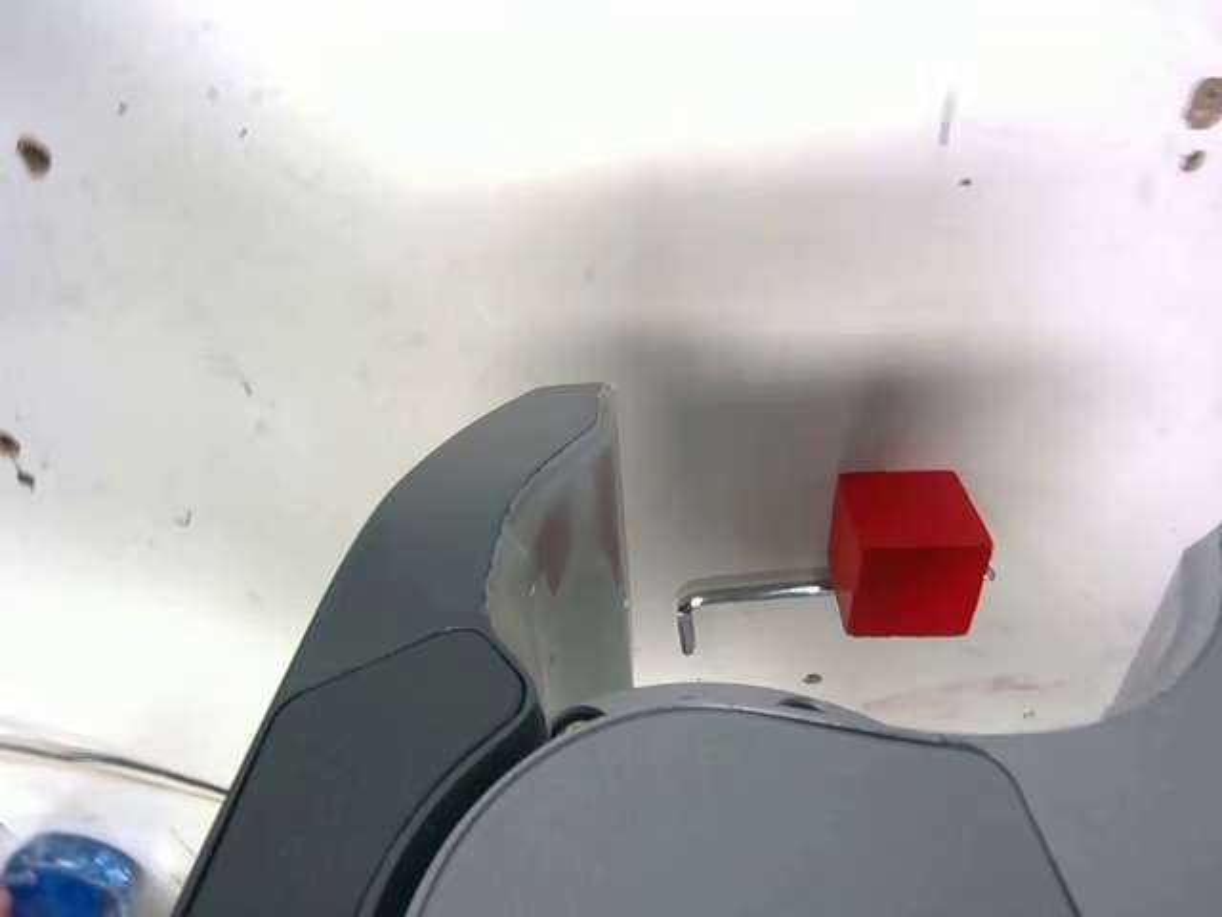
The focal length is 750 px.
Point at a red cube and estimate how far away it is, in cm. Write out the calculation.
Location: (909, 545)
Opposite edges: (910, 472), (910, 635)
Span in pixels = 635 - 472 = 163 px
Physical span ≈ 5.3 cm
Depth = focal length * physical span / span in pixels = 750 * 5.3 / 163 = 24.4 cm
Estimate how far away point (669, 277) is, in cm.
22.1
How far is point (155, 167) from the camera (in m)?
0.21
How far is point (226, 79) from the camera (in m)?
0.20
